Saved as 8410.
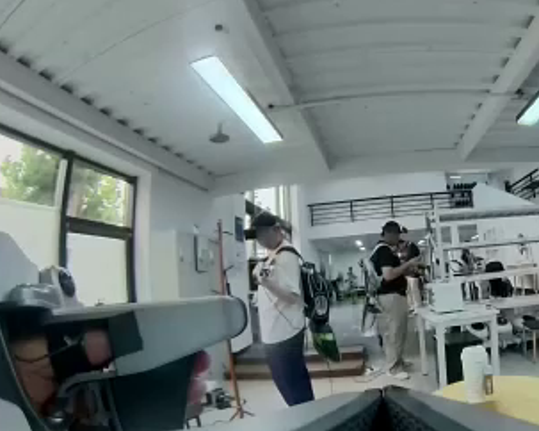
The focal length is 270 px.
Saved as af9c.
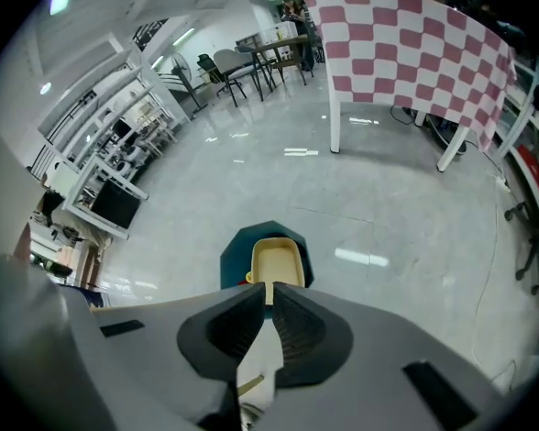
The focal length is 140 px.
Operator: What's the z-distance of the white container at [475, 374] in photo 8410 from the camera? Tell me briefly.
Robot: Somewhere near 0.56 metres.
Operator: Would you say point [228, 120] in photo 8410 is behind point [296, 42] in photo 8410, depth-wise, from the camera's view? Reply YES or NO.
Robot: YES
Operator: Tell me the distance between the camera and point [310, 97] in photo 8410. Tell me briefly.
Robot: Close to 2.58 metres.
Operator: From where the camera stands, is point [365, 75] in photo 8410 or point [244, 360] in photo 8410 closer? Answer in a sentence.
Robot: That's point [365, 75] in photo 8410.
